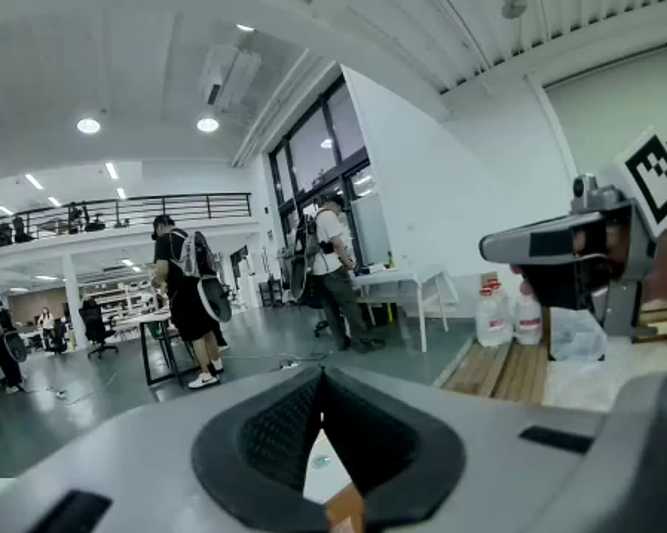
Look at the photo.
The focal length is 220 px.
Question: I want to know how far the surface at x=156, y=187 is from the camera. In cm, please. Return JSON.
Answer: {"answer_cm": 518.8}

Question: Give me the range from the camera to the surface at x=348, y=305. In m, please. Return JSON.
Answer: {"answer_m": 2.287}

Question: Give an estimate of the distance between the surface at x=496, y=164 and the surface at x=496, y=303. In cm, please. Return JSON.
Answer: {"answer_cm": 153.6}

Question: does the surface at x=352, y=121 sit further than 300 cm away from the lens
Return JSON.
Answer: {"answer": true}

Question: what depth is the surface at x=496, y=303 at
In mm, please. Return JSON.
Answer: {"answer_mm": 1877}

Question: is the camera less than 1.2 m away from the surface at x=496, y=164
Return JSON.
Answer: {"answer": false}

